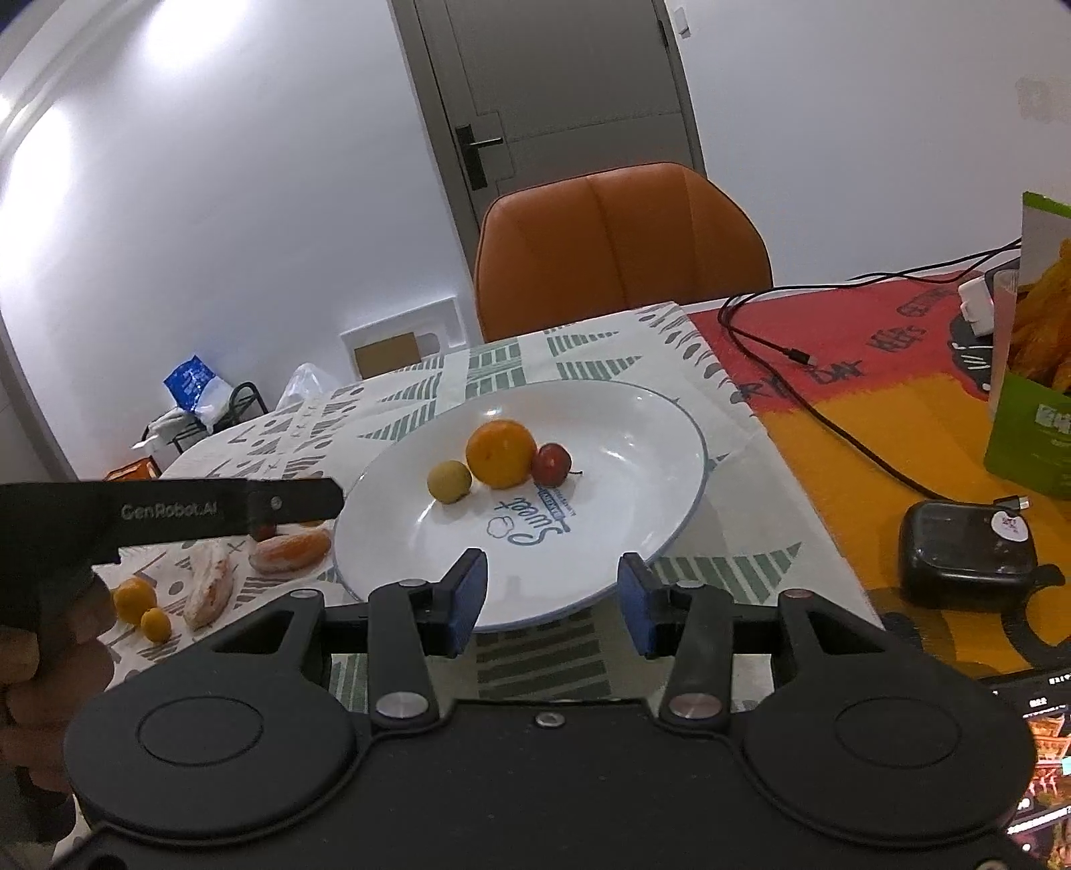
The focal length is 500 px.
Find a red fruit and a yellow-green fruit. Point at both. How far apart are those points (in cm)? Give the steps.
Red fruit: at (552, 463), depth ≈ 29.0 cm
Yellow-green fruit: at (448, 481), depth ≈ 30.3 cm
Offset across the image ≈ 6.5 cm
Depth offset = 30.3 - 29.0 = 1.3 cm
Distance = √(offset across the image² + depth offset²) = √(6.5² + 1.3²) = 6.6 cm
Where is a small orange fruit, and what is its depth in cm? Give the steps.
Position in the image: (500, 451)
Edge pixels: (465, 454), (535, 454)
Size in pixels = 535 - 465 = 70 px
Real size ≈ 4.3 cm
Distance from the camera = focal length × real size / size in pixels = 500 × 4.3 / 70 = 30.7 cm
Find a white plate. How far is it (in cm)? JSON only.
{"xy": [555, 545], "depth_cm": 25.7}
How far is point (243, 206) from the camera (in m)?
1.442
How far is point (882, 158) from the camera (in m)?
0.644
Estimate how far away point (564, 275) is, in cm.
75.3
